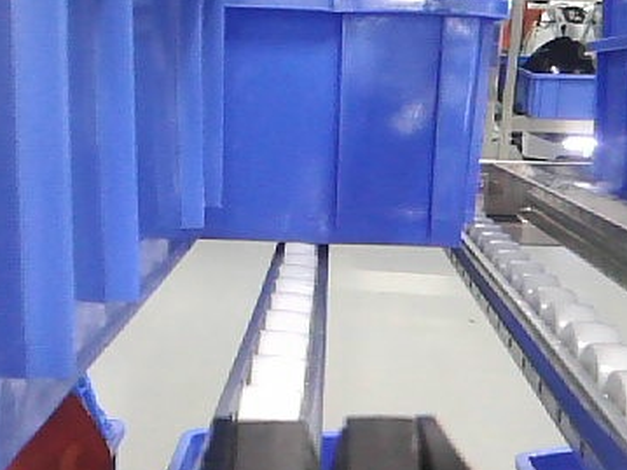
Input: what is distance of the point at 229,53 to the camera
[cm]
Output: 59.1 centimetres.
Input: From the camera's point of view, is the point at 549,318 or the point at 360,460 farther away?
Output: The point at 549,318.
Input: How far does the point at 296,84 lie from the point of view of this shot? [cm]
Output: 59.8 centimetres.
Input: Please compute the straight-line distance between the point at 229,53 and the point at 360,460. [cm]
Output: 51.9 centimetres.
Input: I need to know: is the point at 275,350 over 20 centimetres from the camera?
Output: Yes.
